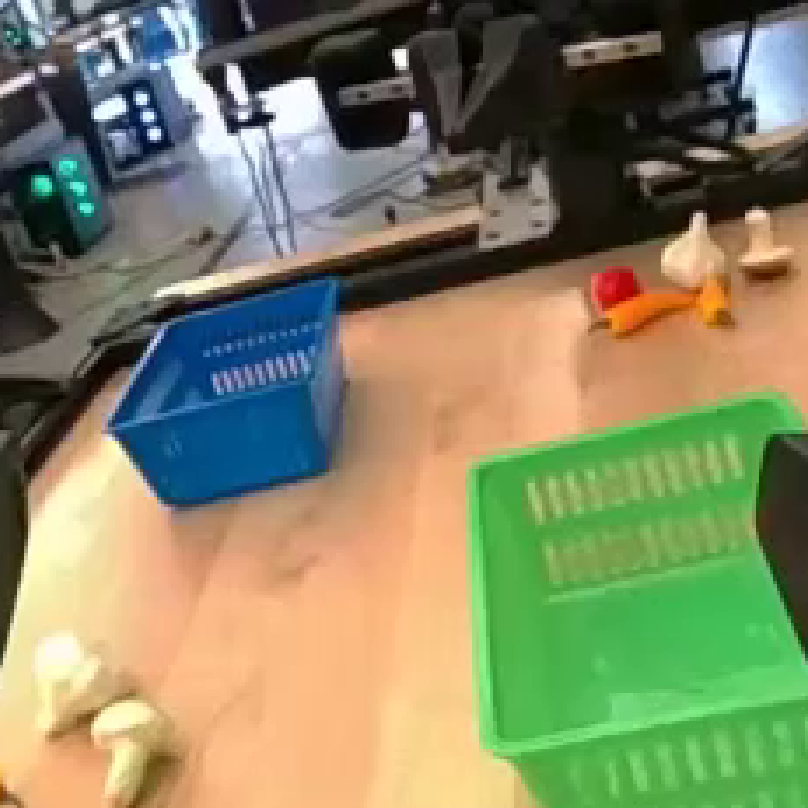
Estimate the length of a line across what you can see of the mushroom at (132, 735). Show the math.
Actual span ≈ 2.9 cm
Opposite edges: (125, 702), (144, 788)
Span in pixels = √((144 - 125)² + (788 - 702)²) = 88 px
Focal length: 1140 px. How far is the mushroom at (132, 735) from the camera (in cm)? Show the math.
Depth = focal length · actual span / span in pixels = 1140 · 2.9 / 88 = 37.6 cm
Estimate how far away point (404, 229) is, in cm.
89.2
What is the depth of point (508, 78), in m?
0.543
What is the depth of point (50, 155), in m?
4.643
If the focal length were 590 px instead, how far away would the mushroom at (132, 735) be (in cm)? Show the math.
Depth = focal length · actual span / span in pixels = 590 · 2.9 / 88 = 19.4 cm
